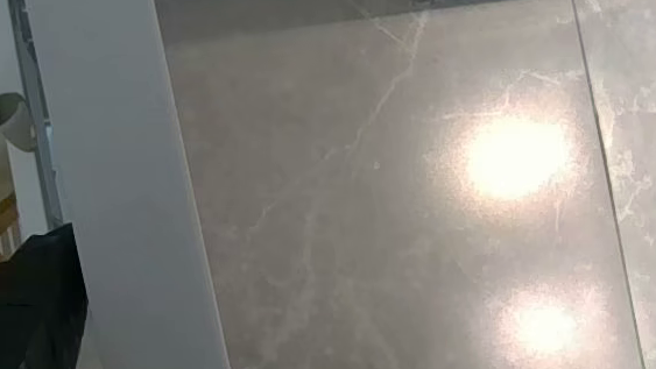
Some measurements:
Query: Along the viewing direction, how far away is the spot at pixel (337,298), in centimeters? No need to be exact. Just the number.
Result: 87
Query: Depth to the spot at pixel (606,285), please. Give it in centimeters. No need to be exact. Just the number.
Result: 95
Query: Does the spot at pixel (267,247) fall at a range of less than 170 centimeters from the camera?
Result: yep
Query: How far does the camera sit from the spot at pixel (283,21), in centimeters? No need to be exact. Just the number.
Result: 88
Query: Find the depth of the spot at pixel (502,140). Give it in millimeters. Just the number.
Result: 933
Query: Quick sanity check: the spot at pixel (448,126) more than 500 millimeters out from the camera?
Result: yep
